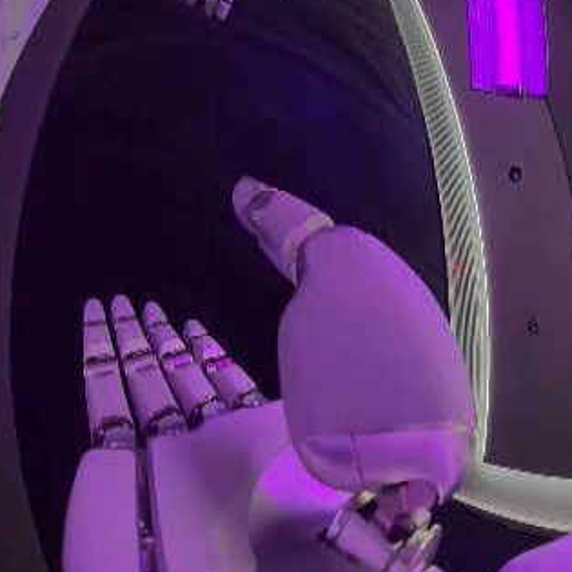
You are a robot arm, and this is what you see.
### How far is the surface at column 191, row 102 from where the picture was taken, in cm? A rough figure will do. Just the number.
60

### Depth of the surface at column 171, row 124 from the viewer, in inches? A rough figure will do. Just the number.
23

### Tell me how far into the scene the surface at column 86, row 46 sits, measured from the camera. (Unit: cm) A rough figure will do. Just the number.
44

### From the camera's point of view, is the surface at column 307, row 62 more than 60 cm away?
Yes.

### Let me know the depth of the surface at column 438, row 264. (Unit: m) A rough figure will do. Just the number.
1.10

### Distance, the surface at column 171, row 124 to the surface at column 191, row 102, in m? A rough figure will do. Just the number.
0.09

